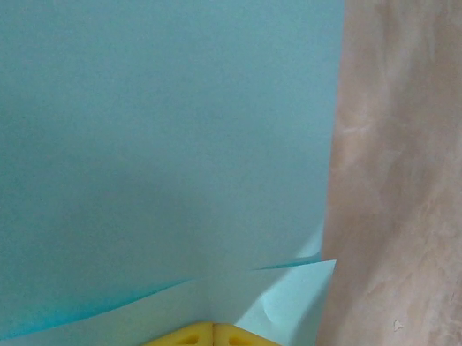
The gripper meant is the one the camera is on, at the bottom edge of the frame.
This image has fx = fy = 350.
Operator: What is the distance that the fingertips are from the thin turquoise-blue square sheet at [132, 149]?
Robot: 55 millimeters
